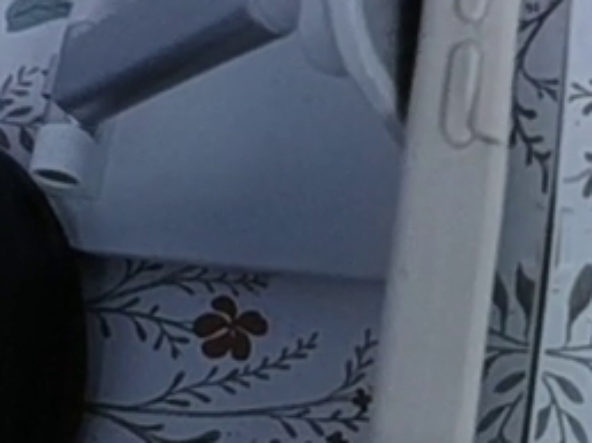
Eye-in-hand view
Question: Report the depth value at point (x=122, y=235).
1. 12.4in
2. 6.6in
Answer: 2

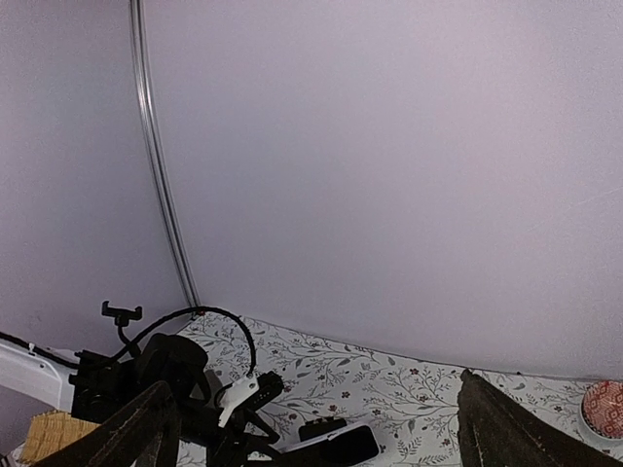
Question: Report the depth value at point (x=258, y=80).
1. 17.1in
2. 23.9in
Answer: 2

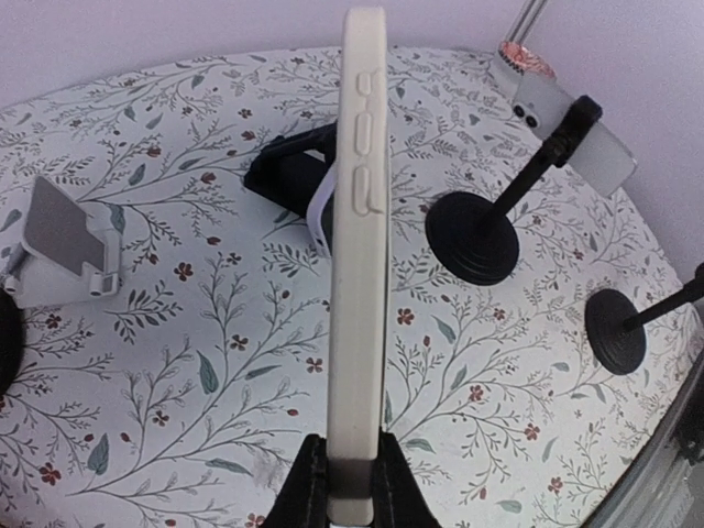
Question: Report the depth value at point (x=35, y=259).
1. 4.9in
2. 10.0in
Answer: 2

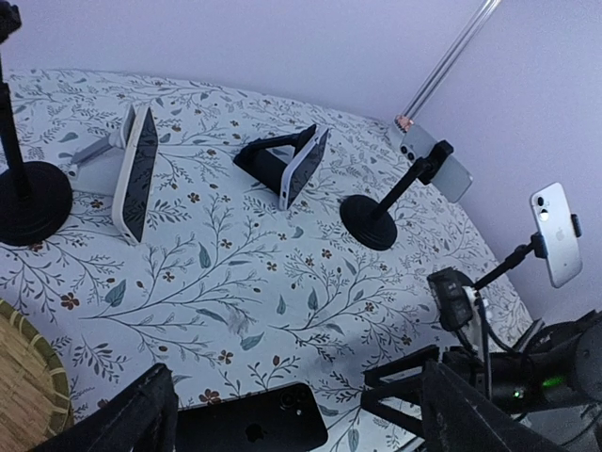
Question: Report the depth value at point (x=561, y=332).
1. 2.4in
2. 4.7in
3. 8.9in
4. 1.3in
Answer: 3

